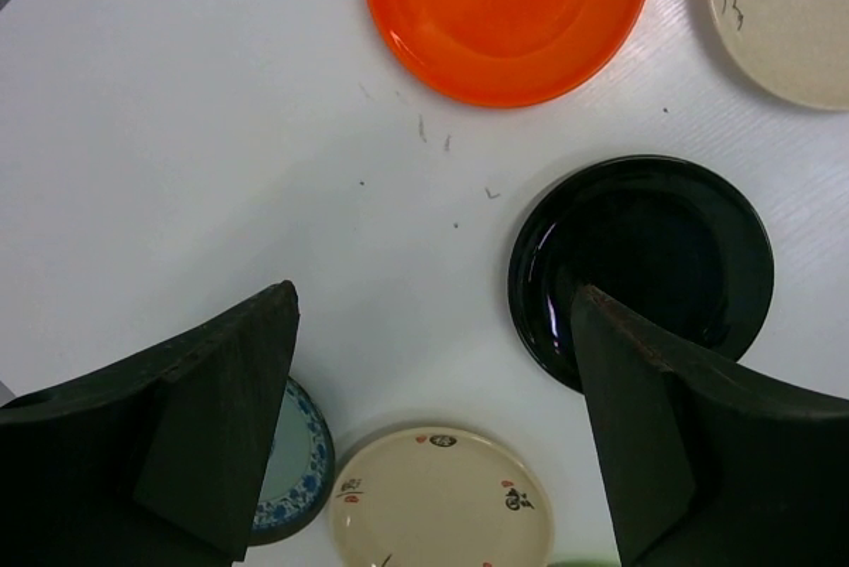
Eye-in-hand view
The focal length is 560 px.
Q1. which way should the gripper go, right or left, to give the glossy black plate at (654, 231) more room? Return JSON.
A1. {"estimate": "left"}

Q2. In the picture, would the glossy black plate at (654, 231) be moved right or left to get to the beige plate at (438, 497)? Return JSON.
A2. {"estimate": "left"}

Q3. Will the fingertips stop short of the beige plate at (438, 497) if the gripper is pushed forward 5 centimeters? Return JSON.
A3. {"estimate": false}

Q4. Does the gripper overshoot the glossy black plate at (654, 231) with its fingertips when it advances 28 centimeters in its pointing direction? Return JSON.
A4. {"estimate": true}

